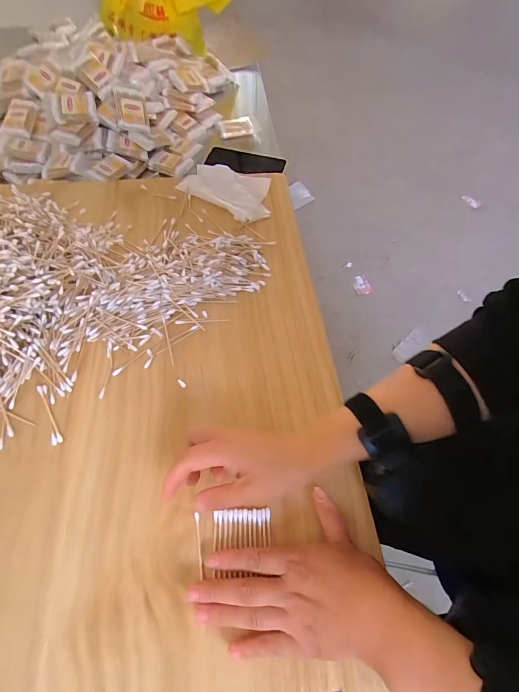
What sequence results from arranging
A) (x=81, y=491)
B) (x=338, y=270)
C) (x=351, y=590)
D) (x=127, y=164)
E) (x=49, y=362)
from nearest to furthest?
(x=351, y=590), (x=81, y=491), (x=49, y=362), (x=127, y=164), (x=338, y=270)

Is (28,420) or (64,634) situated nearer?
(64,634)

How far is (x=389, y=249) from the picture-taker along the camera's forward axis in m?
1.257

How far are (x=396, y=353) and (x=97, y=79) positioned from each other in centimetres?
100.6

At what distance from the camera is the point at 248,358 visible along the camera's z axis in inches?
15.75

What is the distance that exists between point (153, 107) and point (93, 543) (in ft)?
2.595

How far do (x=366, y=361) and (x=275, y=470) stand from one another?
802mm

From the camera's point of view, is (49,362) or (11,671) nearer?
(11,671)

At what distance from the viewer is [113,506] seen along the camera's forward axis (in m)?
0.316

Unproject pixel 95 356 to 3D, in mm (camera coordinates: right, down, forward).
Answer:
(-196, 13, 394)

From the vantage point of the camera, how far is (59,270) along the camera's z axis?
0.425 metres

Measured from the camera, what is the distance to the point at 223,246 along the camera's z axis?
484 mm

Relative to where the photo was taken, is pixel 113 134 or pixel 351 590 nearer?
pixel 351 590

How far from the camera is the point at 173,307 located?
0.426 meters

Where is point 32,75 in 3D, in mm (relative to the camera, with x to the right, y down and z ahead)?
(-457, -543, 660)

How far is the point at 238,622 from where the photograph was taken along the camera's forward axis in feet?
0.856

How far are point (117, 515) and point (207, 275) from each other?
0.974 feet

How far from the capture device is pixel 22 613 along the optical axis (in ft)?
0.904

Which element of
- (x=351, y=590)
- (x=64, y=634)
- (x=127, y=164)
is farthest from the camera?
(x=127, y=164)

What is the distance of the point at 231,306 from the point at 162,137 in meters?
0.489

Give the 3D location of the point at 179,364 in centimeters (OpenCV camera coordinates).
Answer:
(-9.6, 2.3, 39.3)

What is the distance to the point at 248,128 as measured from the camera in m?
0.743

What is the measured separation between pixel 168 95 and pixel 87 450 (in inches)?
30.20
